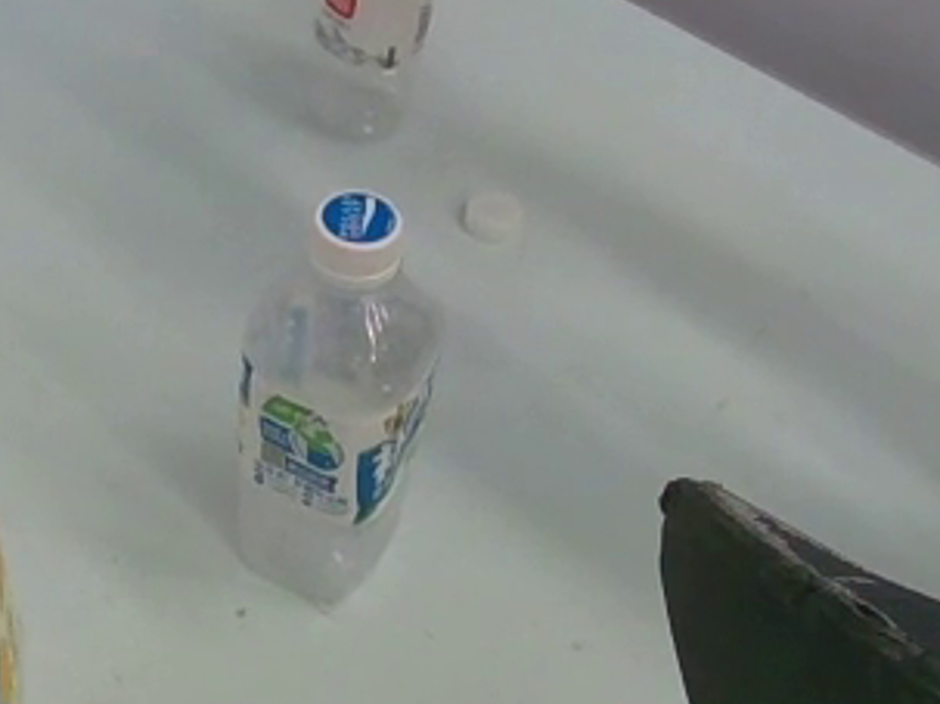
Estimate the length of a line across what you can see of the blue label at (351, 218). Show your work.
Actual size ≈ 2.6 cm
Edges: (321, 218), (398, 218)
Size in pixels = 398 - 321 = 77 px
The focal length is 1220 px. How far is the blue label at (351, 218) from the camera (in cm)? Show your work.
Depth = focal length × actual size / size in pixels = 1220 × 2.6 / 77 = 41.2 cm
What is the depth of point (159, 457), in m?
0.57
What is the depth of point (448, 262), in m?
0.67
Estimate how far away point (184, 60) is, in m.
0.76
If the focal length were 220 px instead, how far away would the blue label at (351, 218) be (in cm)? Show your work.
Depth = focal length × actual size / size in pixels = 220 × 2.6 / 77 = 7.4 cm
